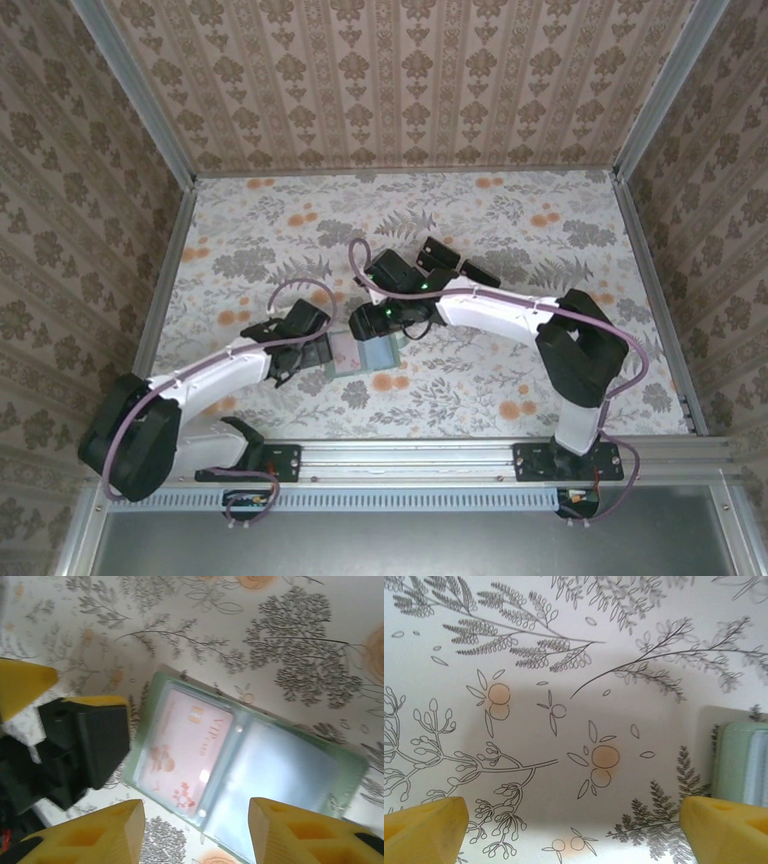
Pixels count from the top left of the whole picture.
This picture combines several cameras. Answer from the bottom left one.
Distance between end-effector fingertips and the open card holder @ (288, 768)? 3.4 in
